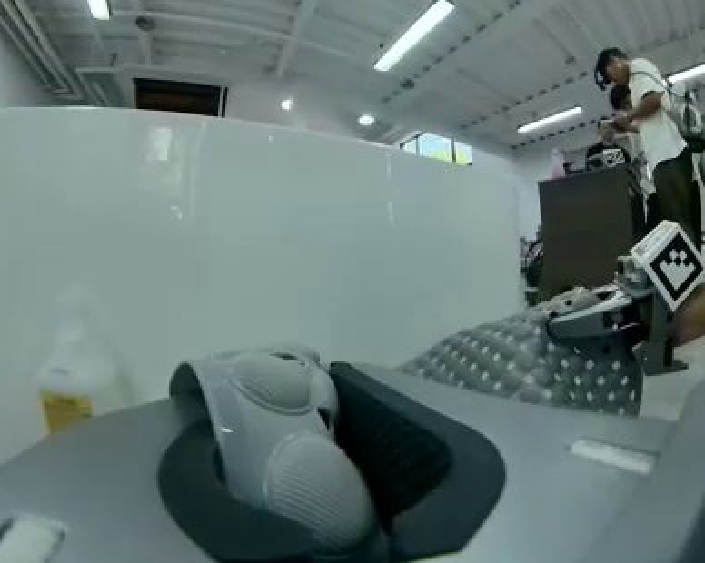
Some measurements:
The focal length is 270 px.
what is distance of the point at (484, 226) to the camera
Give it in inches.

Close to 23.8 in.

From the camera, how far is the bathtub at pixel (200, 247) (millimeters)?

Estimated at 344 mm.

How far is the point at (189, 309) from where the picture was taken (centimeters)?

Close to 34.6 cm.

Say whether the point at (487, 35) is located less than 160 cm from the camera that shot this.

No

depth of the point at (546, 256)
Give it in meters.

1.324 m from the camera.

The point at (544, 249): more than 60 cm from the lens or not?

Yes

